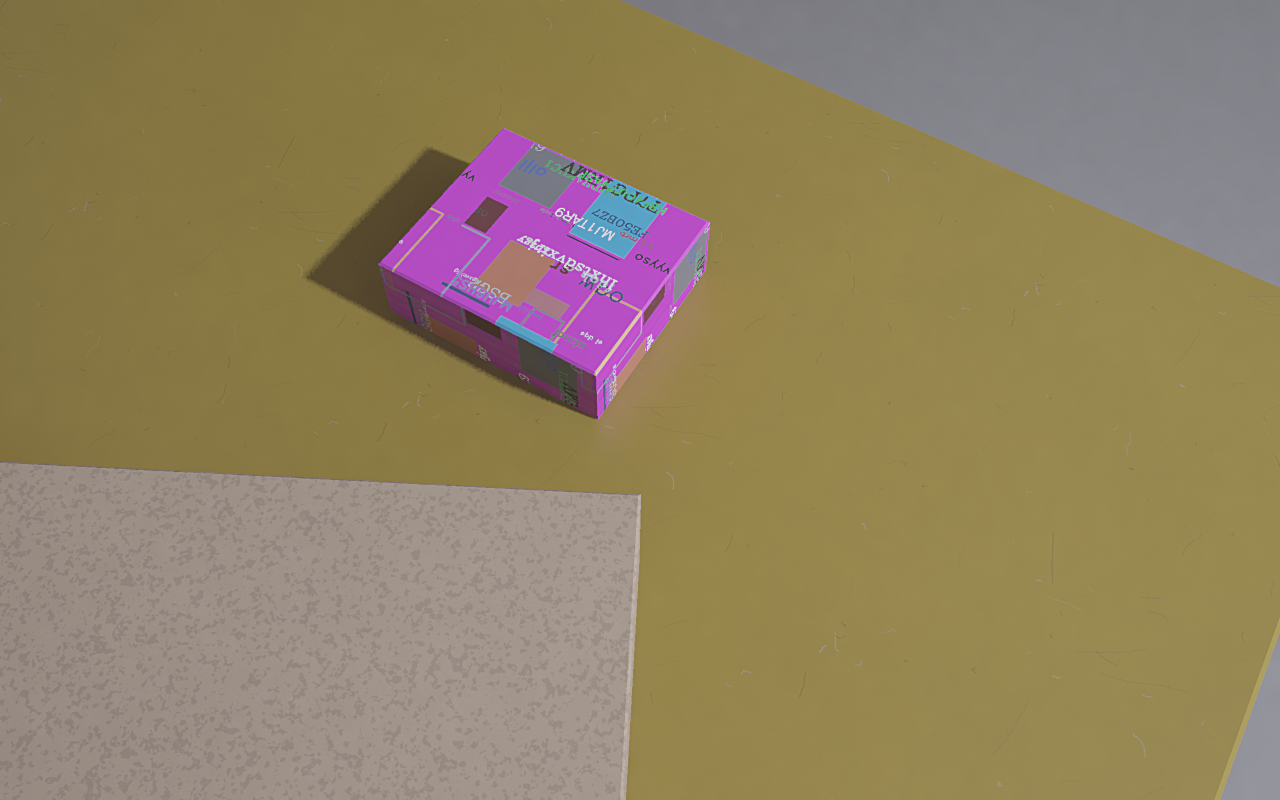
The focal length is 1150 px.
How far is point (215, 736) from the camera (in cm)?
28.5
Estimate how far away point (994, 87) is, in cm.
156.0
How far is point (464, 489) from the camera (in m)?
0.322
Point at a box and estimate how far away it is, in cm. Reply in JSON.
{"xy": [547, 270], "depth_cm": 38.5}
